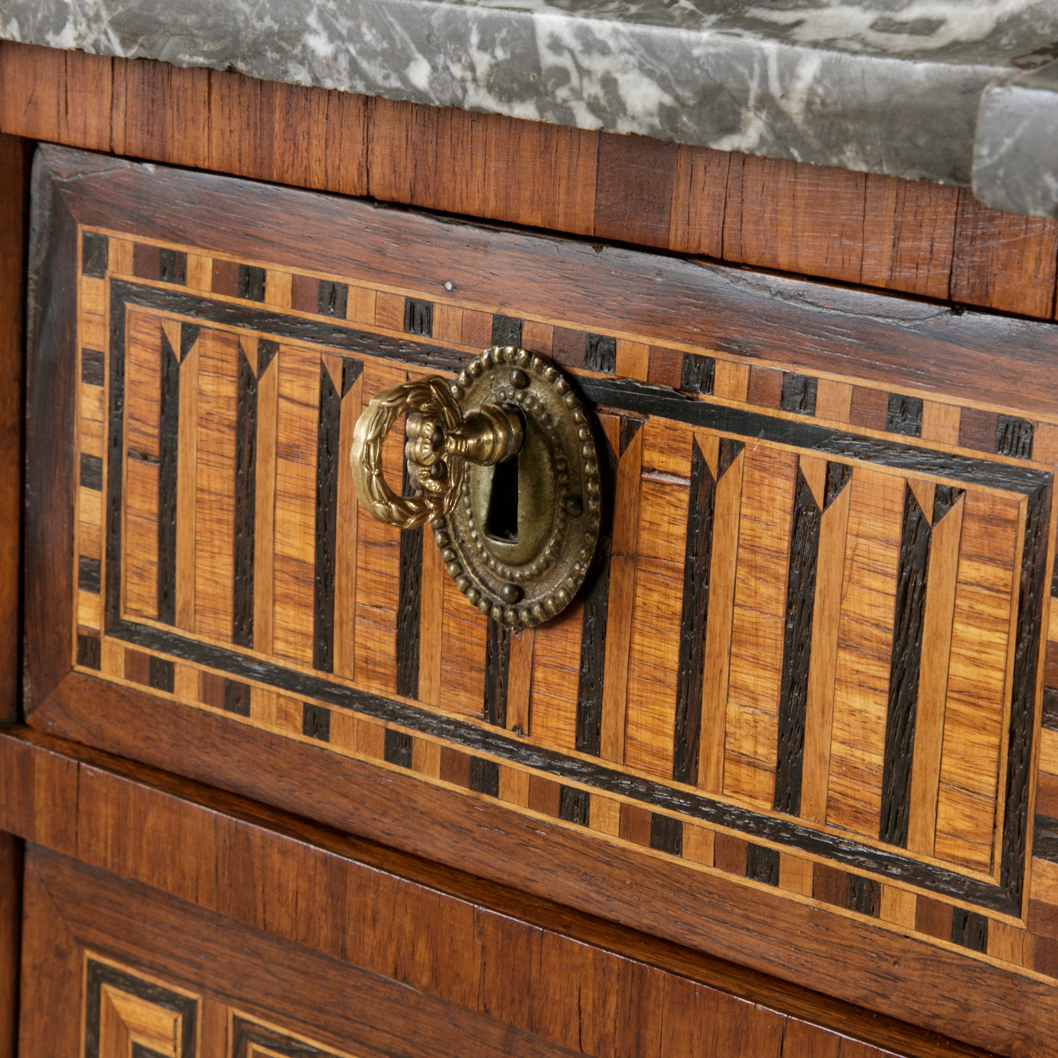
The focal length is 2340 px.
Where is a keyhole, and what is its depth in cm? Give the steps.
Pixel: (504, 503)
Opposite edges: (500, 540), (508, 459)
Size in pixels = sqrt((508 - 500)^2 + (540 - 459)^2) = 81 px
Actual size: about 1.6 cm
Distance from the camera = focal length * actual size / size in pixels = 2340 * 1.6 / 81 = 46.2 cm
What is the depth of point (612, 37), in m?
0.400
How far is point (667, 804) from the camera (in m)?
0.454
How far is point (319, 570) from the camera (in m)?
0.489
